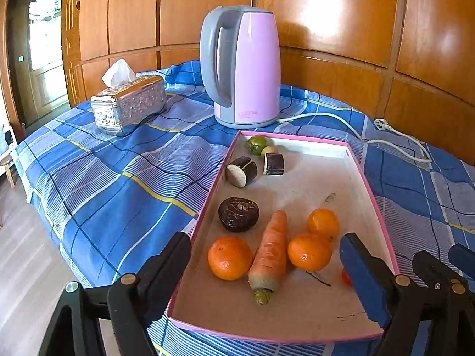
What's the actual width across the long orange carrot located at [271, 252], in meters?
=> about 0.028 m
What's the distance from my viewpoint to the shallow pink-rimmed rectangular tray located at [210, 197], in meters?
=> about 0.229 m
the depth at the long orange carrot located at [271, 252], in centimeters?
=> about 17.5 cm
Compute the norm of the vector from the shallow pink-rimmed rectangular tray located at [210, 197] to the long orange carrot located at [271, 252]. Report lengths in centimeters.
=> about 9.3 cm
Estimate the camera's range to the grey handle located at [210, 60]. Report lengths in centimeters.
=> about 30.4 cm
